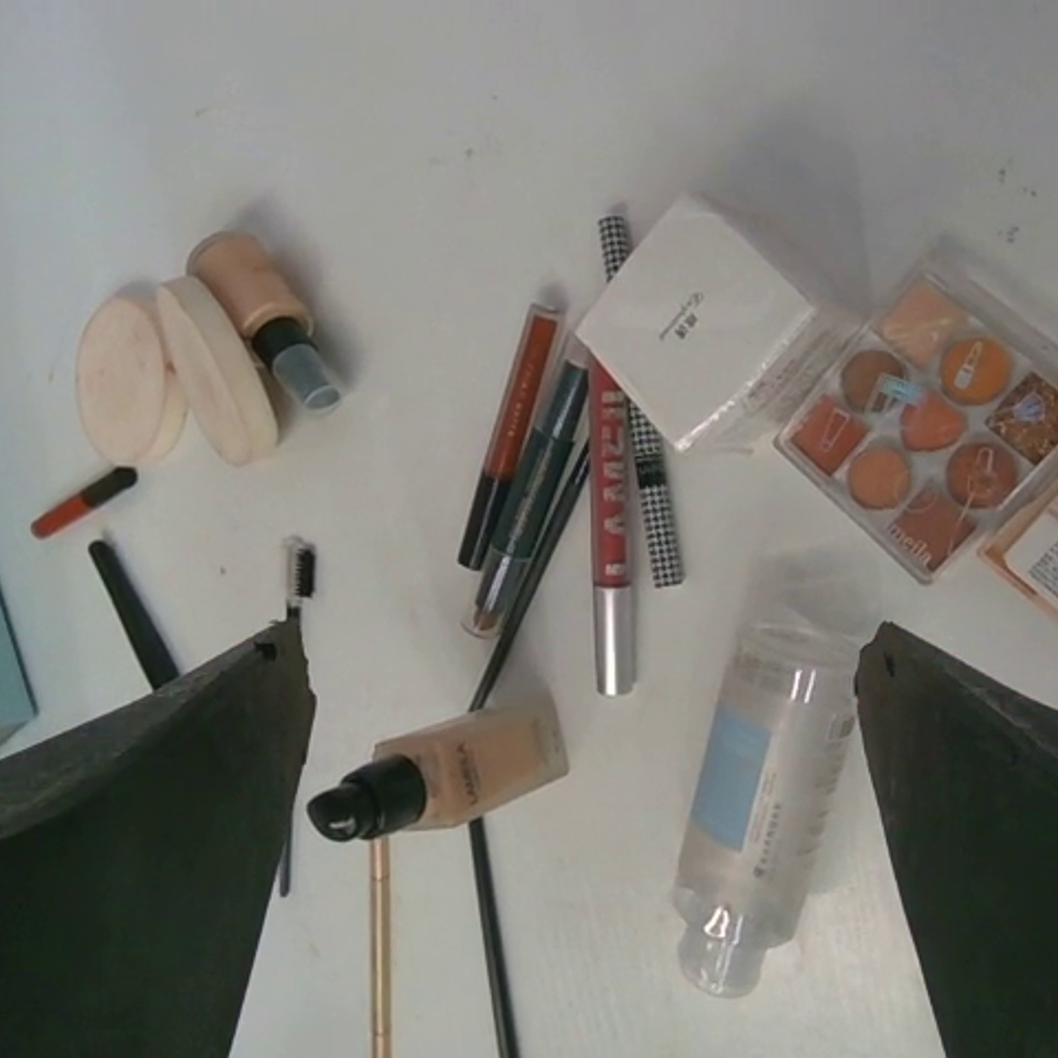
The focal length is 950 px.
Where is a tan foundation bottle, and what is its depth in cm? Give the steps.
Location: (452, 770)
Edge pixels: (421, 731), (451, 826)
Apparent size = sqrt((451 - 421)**2 + (826 - 731)**2) = 100 px
True size ~ 3.2 cm
Distance from the camera = focal length * true size / apparent size = 950 * 3.2 / 100 = 30.4 cm
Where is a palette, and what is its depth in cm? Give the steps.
Location: (933, 428)
Edge pixels: (851, 516), (1027, 324)
Apparent size = sqrt((1027 - 851)**2 + (516 - 324)**2) = 260 px
True size ~ 7.1 cm
Distance from the camera = focal length * true size / apparent size = 950 * 7.1 / 260 = 25.9 cm
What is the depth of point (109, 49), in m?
0.507
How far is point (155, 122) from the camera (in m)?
0.487
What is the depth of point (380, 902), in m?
0.425
